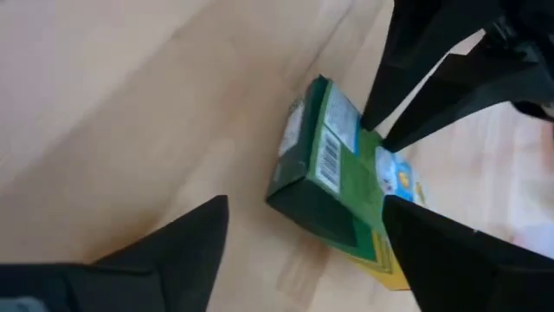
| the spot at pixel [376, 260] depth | 13.2 centimeters. |
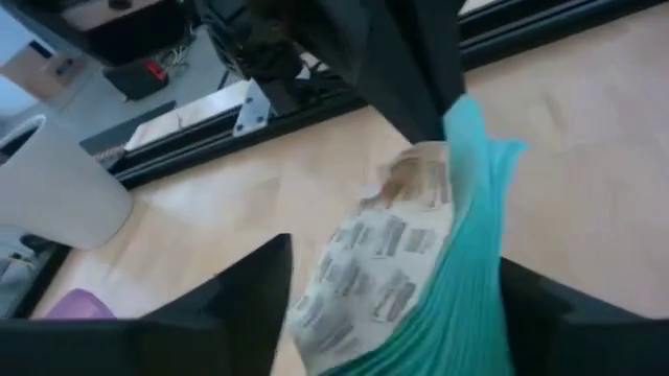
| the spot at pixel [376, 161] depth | 31.4 centimeters. |
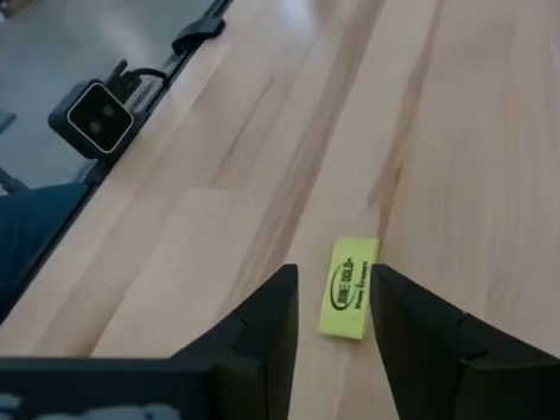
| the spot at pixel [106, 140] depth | 30.7 centimeters. |
